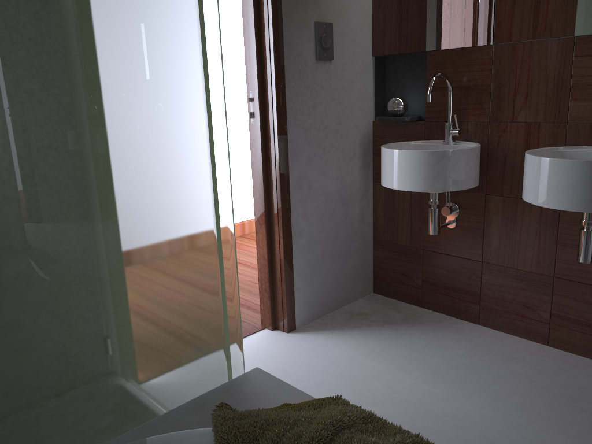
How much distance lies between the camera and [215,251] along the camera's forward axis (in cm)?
115

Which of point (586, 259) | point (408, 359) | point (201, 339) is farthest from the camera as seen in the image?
point (408, 359)

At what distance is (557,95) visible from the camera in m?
2.00

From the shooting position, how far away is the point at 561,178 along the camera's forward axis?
1.65 meters

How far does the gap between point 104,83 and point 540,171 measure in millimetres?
1413

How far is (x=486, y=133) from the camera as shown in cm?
223

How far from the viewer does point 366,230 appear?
2.76 meters

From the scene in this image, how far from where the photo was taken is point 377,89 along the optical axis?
265 centimetres

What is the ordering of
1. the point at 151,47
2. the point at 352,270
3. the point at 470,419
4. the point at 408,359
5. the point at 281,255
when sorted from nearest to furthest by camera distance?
the point at 151,47
the point at 470,419
the point at 408,359
the point at 281,255
the point at 352,270

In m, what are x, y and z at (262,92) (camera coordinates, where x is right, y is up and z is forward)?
(-0.15, 0.56, 2.22)

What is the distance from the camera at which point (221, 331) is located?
1194 mm

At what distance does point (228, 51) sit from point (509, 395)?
9.98 ft

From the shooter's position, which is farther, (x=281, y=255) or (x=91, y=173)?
(x=281, y=255)

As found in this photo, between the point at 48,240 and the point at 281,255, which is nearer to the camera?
the point at 48,240

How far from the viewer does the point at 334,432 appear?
92cm

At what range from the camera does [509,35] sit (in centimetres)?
208

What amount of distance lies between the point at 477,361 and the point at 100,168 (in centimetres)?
176

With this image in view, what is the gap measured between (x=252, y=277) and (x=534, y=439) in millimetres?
1899

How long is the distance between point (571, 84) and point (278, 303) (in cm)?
153

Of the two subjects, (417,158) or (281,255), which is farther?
(281,255)

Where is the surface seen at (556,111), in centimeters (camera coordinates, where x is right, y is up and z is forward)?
(102, 43, 201)

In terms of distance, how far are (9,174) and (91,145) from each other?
0.47 ft

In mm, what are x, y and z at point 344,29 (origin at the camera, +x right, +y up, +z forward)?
(230, 904, 2412)
